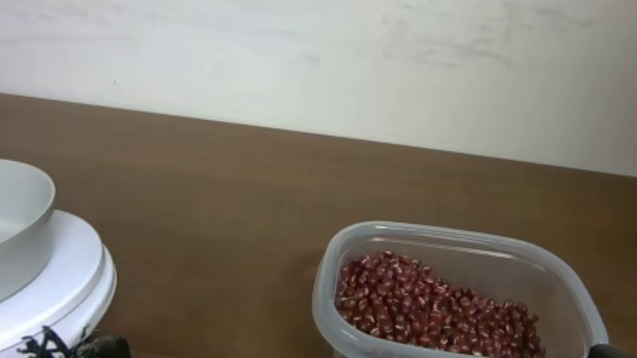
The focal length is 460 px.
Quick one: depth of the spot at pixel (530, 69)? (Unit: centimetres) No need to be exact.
55 cm

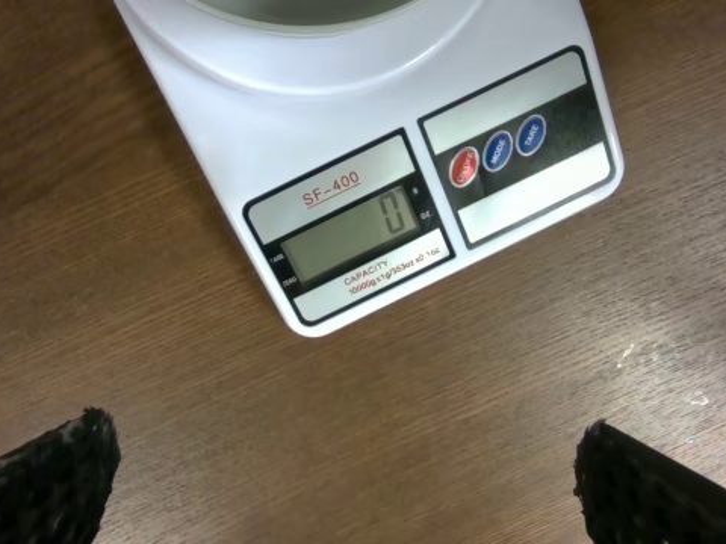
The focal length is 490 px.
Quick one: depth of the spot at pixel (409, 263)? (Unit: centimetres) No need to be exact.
20 cm

